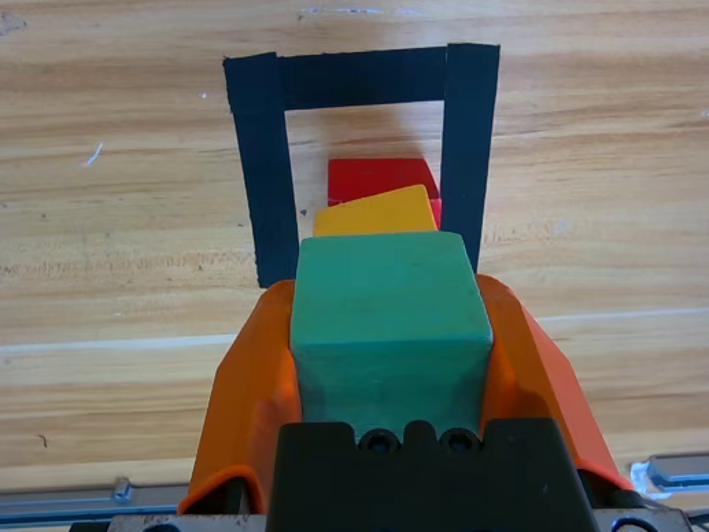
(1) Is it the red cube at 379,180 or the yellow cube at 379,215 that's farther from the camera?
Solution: The red cube
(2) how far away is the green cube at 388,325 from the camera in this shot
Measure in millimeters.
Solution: Roughly 110 millimeters
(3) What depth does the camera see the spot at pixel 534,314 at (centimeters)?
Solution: Roughly 26.7 centimeters
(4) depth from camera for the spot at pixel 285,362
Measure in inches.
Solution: Roughly 4.2 inches
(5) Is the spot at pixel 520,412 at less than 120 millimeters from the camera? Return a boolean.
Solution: True
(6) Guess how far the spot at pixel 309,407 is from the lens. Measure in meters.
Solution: Roughly 0.118 meters
